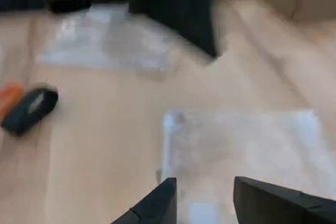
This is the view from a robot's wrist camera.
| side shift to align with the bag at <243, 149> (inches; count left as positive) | -1.9 |
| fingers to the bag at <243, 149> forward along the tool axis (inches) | 5.0 |
